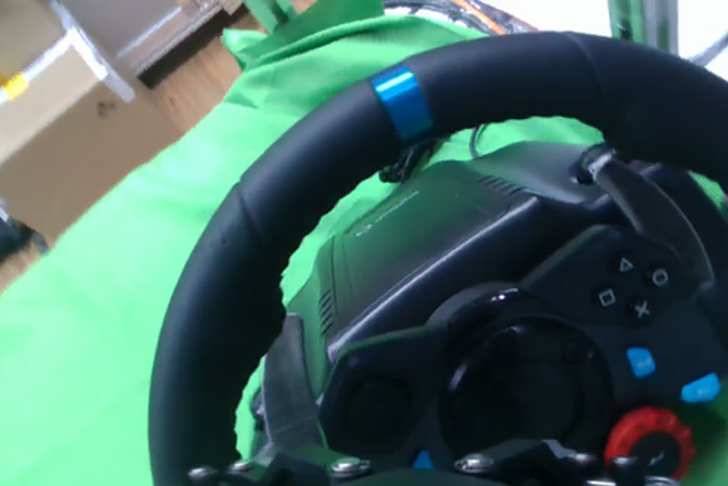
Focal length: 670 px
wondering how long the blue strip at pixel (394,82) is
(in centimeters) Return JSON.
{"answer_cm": 2.4}
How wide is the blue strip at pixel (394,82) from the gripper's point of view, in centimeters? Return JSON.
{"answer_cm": 1.2}
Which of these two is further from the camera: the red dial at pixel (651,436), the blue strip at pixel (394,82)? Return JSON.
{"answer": "red dial"}
